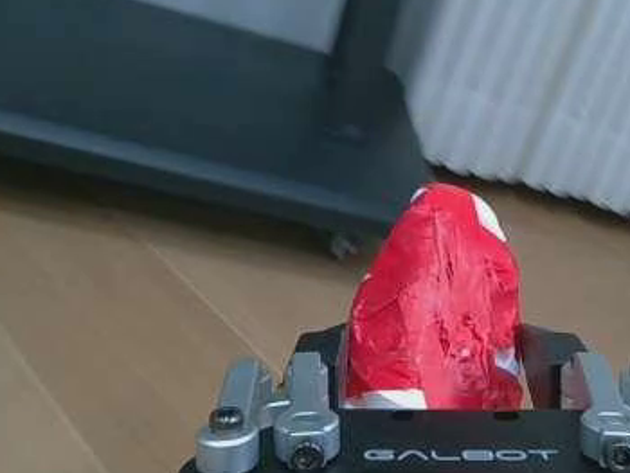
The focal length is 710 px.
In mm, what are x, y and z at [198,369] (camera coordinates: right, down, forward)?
(-78, 90, 498)

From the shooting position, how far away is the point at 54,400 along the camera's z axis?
447mm

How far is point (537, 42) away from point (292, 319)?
17.55 inches

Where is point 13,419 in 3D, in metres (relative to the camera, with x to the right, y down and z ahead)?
(-0.169, 0.103, 0.428)

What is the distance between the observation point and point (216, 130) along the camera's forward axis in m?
0.636

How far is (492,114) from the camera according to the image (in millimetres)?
816

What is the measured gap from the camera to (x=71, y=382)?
0.461 metres

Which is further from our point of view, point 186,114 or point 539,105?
point 539,105

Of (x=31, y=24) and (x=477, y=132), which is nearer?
(x=31, y=24)

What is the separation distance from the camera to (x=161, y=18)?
871 millimetres

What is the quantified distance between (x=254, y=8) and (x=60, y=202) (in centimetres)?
42.7

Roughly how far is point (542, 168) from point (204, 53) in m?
0.431

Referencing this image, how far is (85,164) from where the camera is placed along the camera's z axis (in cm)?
55.9

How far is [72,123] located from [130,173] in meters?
0.066

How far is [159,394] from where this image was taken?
47.0 centimetres

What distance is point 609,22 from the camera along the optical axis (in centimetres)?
76.0

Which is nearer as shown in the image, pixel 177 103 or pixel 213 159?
pixel 213 159
